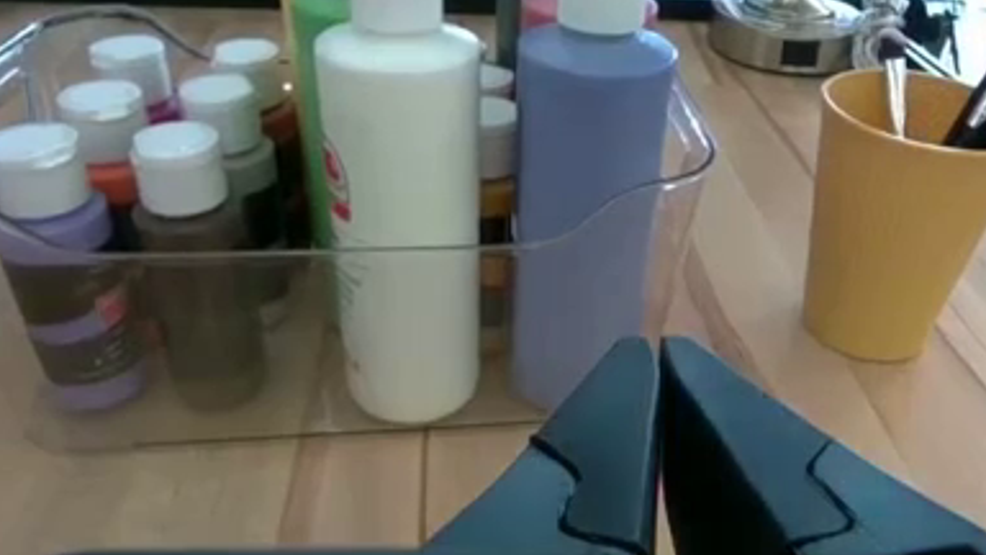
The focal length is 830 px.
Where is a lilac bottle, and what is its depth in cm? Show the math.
Pixel: (594, 62)
Edge pixels: (518, 173), (657, 175)
Span in the image = √((657 - 518)² + (175 - 173)²) = 139 px
Real span ≈ 4.4 cm
Distance from the camera = focal length × real span / span in the image = 830 × 4.4 / 139 = 26.3 cm
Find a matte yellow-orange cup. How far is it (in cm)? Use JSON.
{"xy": [910, 193], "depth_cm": 30.2}
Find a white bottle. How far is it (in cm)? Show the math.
Pixel: (396, 60)
Edge pixels: (327, 179), (476, 179)
Span in the image = 476 - 327 = 149 px
Real span ≈ 4.5 cm
Distance from the camera = focal length × real span / span in the image = 830 × 4.5 / 149 = 25.1 cm
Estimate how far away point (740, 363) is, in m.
0.349
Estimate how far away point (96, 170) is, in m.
0.275
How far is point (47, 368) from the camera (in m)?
0.259
